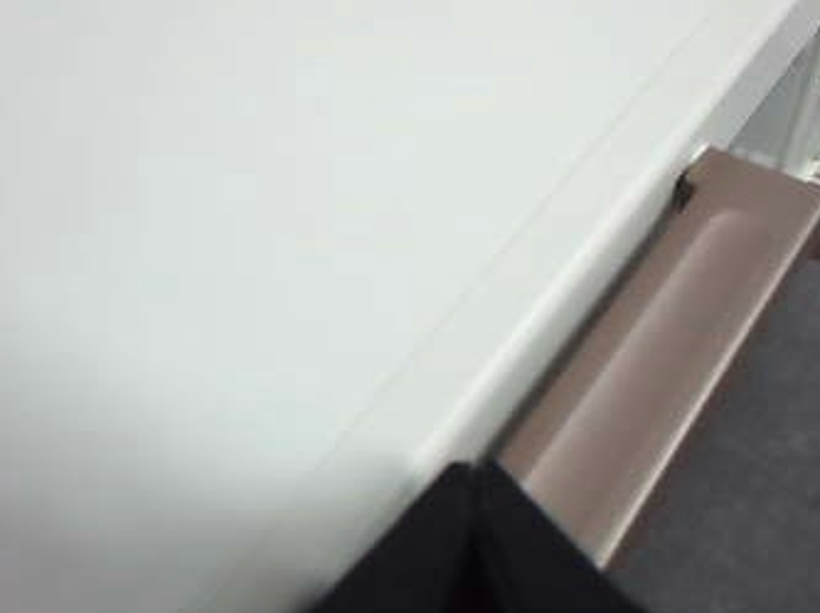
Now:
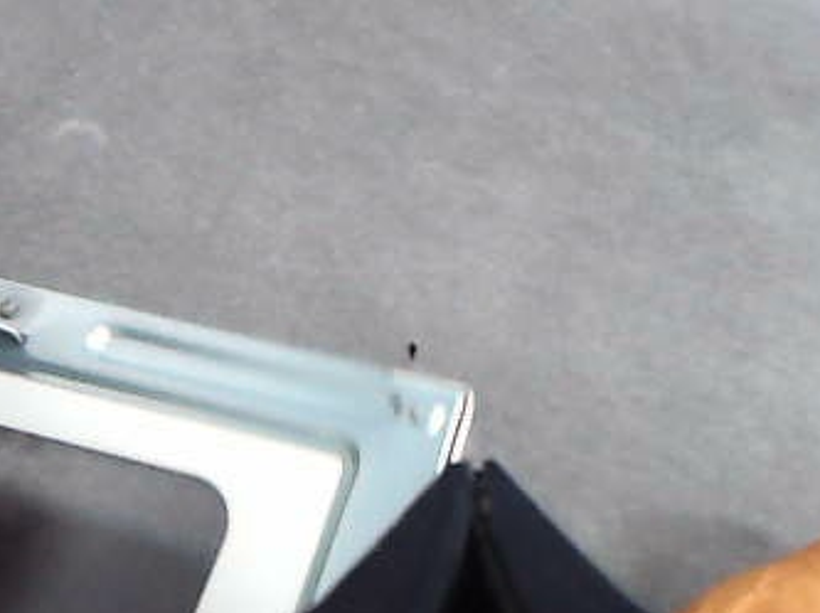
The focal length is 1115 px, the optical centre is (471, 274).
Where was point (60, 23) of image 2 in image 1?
hidden
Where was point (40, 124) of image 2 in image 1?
[810, 287]
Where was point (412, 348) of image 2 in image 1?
out of view
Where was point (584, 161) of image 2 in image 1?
out of view
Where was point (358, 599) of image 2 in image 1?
on the gripper
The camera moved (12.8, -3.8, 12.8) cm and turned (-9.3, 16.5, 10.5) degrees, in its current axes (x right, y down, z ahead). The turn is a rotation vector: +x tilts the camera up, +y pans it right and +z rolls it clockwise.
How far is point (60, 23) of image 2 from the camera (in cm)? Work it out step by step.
In image 1: hidden, so can't triangulate
Estimated depth ≈ 36.6 cm
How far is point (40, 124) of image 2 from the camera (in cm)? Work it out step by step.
In image 1: (810, 287)
Lens distortion: small
Without the rotation = (810, 287) rotated by (9.3, -16.5, -10.5) degrees = (463, 76)
Parallax in x = 463 - 40 = 423 px
Pixels from centre = 463 - 471 = -8 px
Depth = (focal length × move right - pixels from centre × move ahead) / parallax = (1115 × 12.8 - (-8) × 12.8) / 423 = (14272 - (-102.4)) / 423 = 14374.4 / 423 = 34.0 cm
